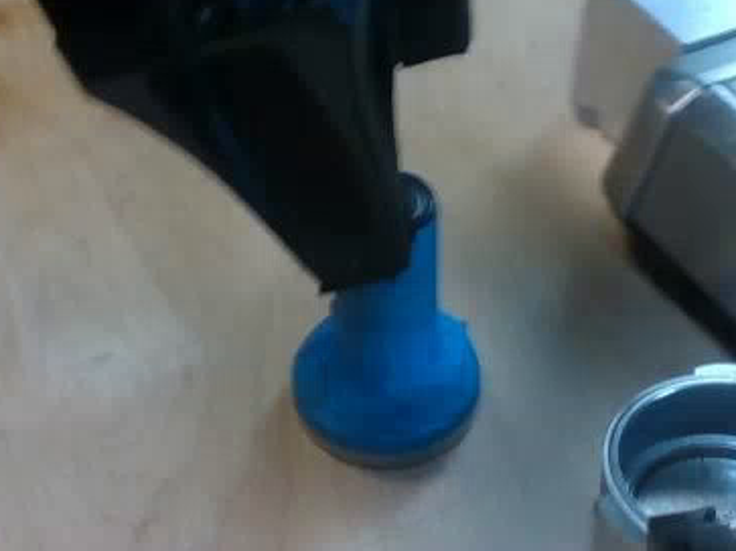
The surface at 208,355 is zero inches above the work surface.
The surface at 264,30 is six inches above the work surface.
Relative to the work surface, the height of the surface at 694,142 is two inches.
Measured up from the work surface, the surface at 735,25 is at two inches.
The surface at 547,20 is zero inches above the work surface.
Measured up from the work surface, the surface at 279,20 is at six inches.
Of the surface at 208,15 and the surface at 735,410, the surface at 735,410 is lower.
